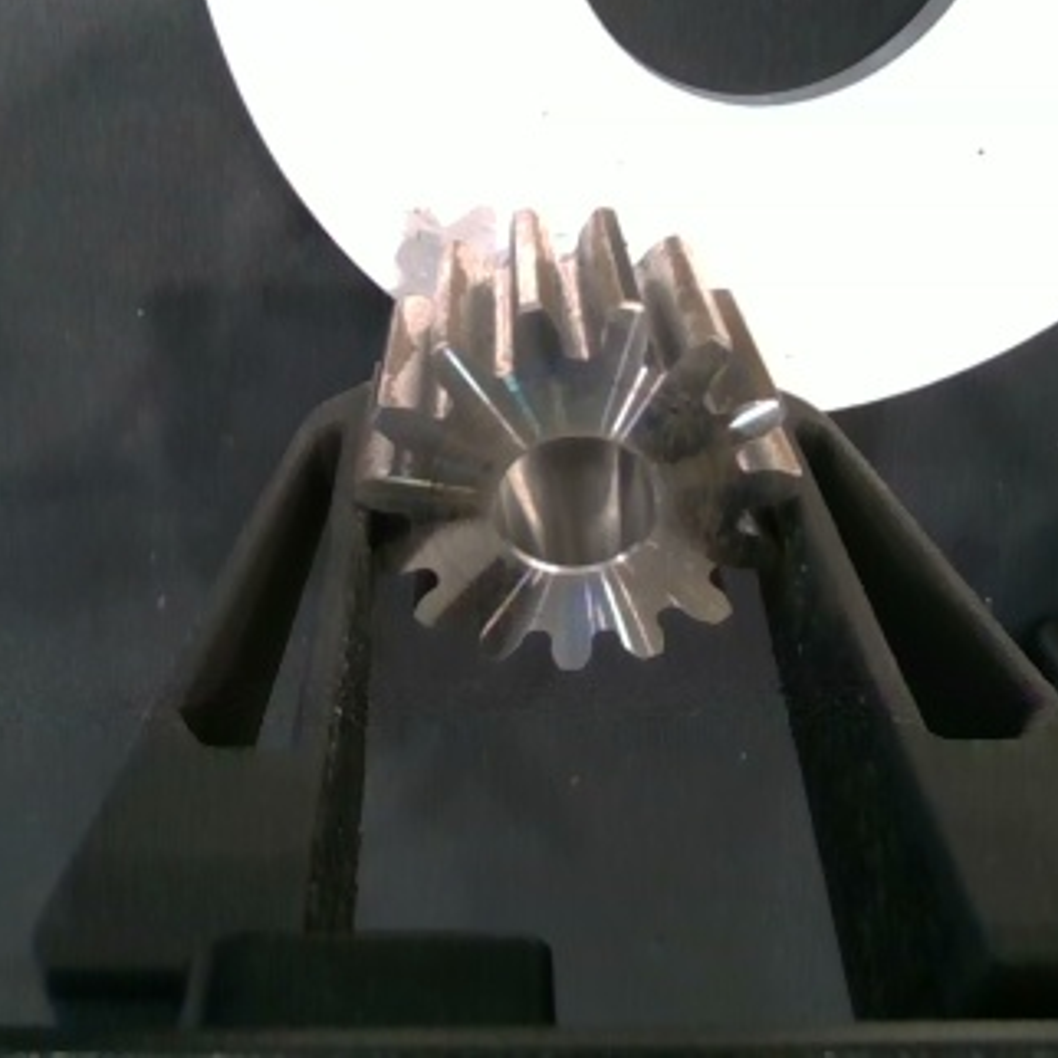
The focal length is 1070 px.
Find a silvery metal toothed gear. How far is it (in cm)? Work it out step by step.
Location: (579, 451)
Opposite edges: (376, 396), (794, 483)
Span in pixels = √((794 − 376)² + (483 − 396)²) = 427 px
True span ≈ 3.9 cm
Distance from the camera = focal length × true span / span in pixels = 1070 × 3.9 / 427 = 9.8 cm
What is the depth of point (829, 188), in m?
0.137
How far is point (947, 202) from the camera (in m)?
0.137
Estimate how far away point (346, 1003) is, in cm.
5.9
